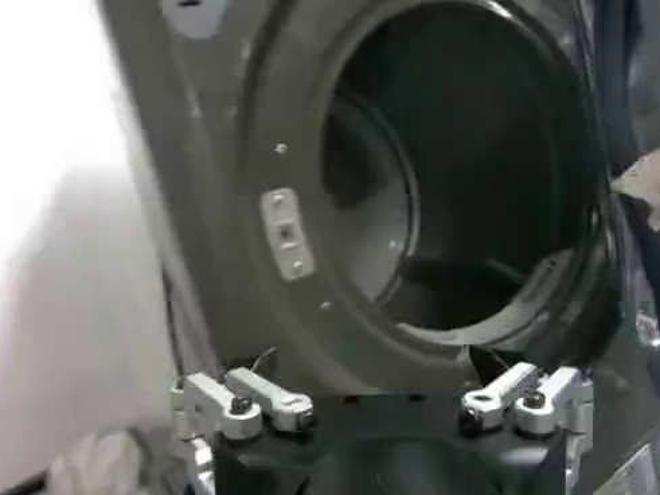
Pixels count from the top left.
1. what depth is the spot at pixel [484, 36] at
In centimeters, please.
Around 54.9 centimeters.
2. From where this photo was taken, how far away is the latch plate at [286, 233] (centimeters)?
Around 41.7 centimeters.
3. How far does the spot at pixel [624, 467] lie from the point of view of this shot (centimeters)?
Around 62.1 centimeters.
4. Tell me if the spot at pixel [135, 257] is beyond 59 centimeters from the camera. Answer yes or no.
Yes.
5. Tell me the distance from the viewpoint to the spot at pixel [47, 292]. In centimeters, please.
Around 106.0 centimeters.
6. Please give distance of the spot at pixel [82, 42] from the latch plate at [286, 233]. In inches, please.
Around 37.3 inches.
